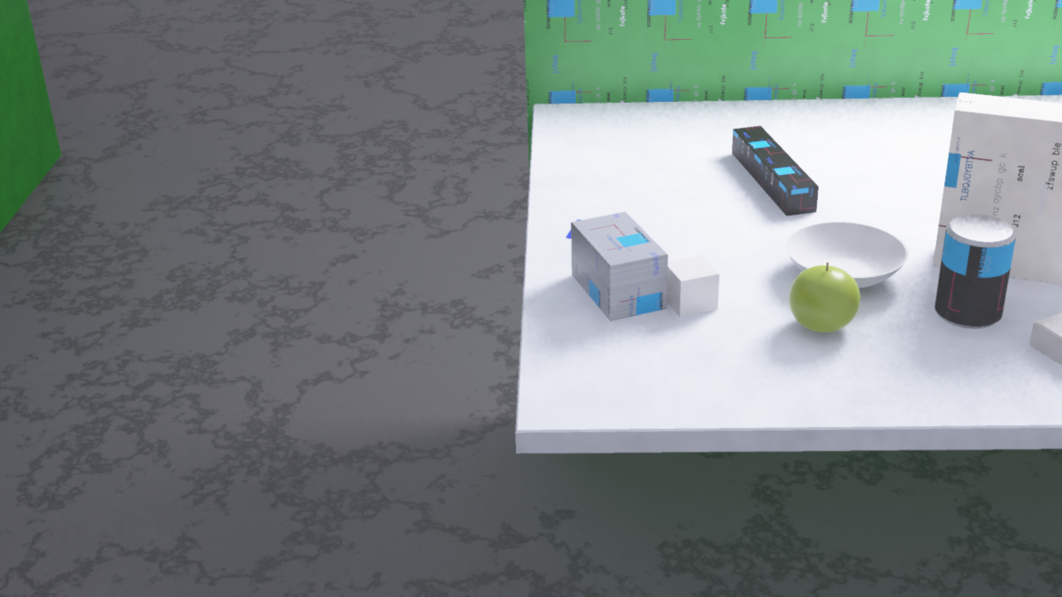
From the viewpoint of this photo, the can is 146 cm away.
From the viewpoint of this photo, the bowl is 165 cm away.
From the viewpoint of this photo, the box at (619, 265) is 151 cm away.
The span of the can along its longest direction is 13 cm.
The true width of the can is 7 cm.
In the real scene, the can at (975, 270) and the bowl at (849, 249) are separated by 21 cm, point to point.
